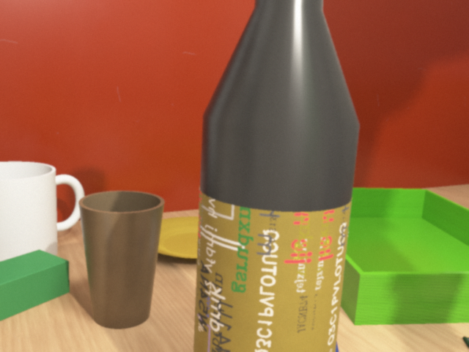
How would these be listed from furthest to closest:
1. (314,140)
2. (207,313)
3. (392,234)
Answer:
(392,234) > (207,313) > (314,140)

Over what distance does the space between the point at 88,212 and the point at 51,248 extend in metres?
0.180

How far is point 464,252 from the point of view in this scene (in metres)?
0.604

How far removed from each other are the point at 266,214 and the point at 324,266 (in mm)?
39

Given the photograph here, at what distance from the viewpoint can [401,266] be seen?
0.548m

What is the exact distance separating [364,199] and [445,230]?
4.61 inches

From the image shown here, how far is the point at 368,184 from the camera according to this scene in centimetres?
88.7

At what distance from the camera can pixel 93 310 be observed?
0.400m

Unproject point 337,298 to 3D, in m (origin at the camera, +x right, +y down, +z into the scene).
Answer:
(0.050, 0.059, 0.238)

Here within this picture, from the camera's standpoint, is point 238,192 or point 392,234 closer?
point 238,192

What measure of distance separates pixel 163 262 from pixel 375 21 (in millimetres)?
547

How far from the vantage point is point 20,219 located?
482 mm

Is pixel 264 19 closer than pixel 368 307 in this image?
Yes

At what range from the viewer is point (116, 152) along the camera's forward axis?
0.659 meters

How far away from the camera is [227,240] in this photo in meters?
0.221

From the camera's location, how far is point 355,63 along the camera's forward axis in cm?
81.4

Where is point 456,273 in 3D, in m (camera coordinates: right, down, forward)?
(0.191, 0.084, 0.422)
